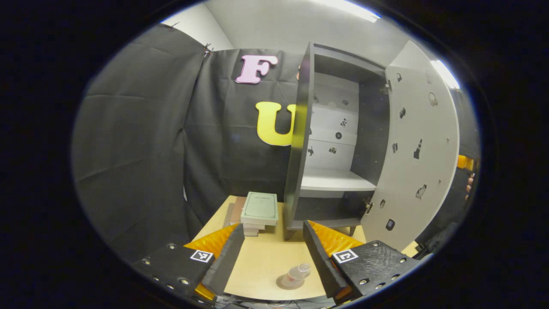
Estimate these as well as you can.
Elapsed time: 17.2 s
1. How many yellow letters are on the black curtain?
There is one yellow letter on the curtain.
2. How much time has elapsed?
The elapsed time is 17.2 s.
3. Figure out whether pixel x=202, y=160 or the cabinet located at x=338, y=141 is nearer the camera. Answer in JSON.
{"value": "cabinet located at x=338, y=141"}
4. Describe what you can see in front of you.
A dark grey cabinet with a light interior stands open on a pale wooden table, next to a box-like object with a pale green top. A small clear object sits near my two gripper fingers, and a black curtain with a pink letter F and a yellow letter U hangs behind.
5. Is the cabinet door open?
Yes, the cabinet door is swung open.
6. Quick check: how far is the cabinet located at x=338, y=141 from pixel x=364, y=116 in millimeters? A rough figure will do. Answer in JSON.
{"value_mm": 234}
